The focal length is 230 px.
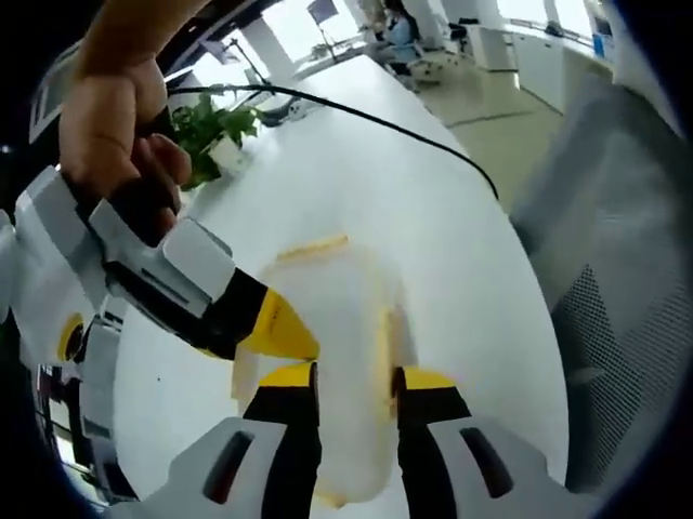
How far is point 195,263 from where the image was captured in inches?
2.56

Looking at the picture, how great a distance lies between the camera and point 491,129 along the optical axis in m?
1.383

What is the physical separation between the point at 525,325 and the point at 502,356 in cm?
3.2

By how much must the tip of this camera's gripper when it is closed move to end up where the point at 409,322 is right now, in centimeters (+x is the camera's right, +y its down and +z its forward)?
(5.2, 0.3, 6.4)

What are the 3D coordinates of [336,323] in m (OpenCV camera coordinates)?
(-0.015, 0.061, 0.214)

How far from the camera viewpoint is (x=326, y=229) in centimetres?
28.8

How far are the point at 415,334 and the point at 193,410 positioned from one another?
33.3cm

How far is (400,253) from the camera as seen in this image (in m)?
0.227

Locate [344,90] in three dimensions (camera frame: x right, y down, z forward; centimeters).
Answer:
(-2.5, -57.4, 62.2)

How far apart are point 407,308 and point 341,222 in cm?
14.1

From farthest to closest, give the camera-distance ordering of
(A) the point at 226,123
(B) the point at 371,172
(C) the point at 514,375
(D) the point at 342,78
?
1. (D) the point at 342,78
2. (A) the point at 226,123
3. (B) the point at 371,172
4. (C) the point at 514,375

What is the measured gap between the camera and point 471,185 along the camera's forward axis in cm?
23.4

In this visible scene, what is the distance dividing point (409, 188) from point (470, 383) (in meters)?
0.223

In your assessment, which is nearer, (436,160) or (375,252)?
(375,252)

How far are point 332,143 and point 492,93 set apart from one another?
254.6 cm

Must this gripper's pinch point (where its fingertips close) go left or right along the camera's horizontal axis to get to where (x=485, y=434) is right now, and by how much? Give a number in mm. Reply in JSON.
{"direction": "right", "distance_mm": 41}

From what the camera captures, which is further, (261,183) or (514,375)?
(261,183)

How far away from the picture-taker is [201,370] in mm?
254

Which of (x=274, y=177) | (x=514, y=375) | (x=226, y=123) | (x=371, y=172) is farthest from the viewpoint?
(x=226, y=123)

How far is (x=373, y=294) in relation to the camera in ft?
0.706

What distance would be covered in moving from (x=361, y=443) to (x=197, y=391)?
25.4 centimetres

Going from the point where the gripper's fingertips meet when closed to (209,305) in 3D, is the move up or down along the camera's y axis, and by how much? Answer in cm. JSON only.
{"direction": "up", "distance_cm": 3.2}

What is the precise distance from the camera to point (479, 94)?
1.710 m

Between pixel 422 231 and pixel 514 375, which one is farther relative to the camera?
pixel 422 231

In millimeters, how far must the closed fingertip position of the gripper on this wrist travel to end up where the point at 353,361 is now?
73

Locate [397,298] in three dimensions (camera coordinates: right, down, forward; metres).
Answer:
(0.041, 0.035, 0.204)

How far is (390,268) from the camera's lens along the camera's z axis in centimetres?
22.3
